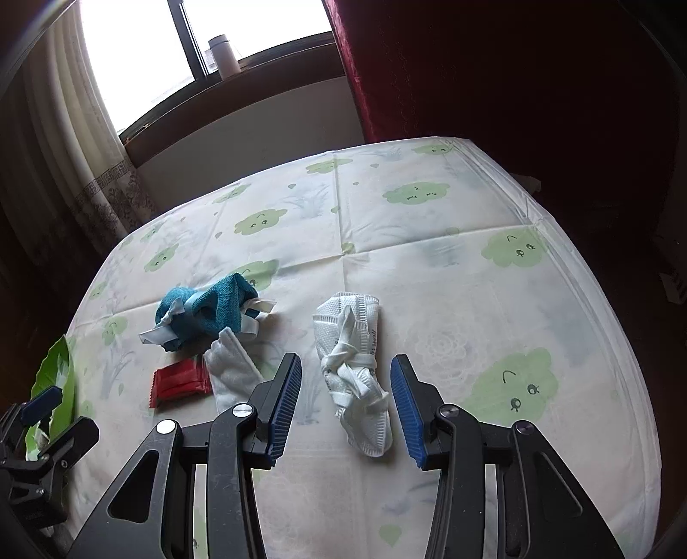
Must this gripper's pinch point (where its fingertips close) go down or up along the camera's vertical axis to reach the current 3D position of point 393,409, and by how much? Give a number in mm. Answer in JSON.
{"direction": "down", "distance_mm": 29}

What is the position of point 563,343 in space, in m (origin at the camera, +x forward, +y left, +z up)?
(0.125, -0.141, -0.033)

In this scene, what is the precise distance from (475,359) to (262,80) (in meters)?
0.816

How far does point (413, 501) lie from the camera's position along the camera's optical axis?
9.9 centimetres

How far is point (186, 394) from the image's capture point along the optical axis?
0.533ft

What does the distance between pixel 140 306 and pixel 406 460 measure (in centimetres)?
32.1

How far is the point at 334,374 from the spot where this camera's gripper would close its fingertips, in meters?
0.010

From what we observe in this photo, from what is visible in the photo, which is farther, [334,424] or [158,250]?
[158,250]

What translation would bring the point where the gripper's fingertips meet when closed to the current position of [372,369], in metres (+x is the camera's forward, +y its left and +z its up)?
(0.004, -0.013, -0.004)

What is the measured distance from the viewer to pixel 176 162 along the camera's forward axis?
67.7 cm

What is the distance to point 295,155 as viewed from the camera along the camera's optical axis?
0.724m

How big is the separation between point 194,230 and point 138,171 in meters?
0.715

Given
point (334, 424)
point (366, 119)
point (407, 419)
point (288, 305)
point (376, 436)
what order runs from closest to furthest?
1. point (407, 419)
2. point (376, 436)
3. point (334, 424)
4. point (288, 305)
5. point (366, 119)

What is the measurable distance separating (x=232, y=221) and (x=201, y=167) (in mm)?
607

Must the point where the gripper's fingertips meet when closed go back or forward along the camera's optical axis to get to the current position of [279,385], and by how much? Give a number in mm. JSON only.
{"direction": "back", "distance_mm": 37}

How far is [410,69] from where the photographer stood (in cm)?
35.2

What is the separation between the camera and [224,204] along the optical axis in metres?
0.346

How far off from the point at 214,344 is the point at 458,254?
0.623 feet

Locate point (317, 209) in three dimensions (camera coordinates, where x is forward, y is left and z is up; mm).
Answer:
(274, 29, 88)

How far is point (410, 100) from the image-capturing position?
1.309 feet

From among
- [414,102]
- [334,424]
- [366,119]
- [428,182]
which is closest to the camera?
[334,424]

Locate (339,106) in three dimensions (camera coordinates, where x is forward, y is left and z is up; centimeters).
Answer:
(62.3, 1.4, 52.9)

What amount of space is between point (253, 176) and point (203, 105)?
489 mm

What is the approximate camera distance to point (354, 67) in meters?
0.373

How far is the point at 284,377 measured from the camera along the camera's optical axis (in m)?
0.097

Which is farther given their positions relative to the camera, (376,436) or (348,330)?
(348,330)
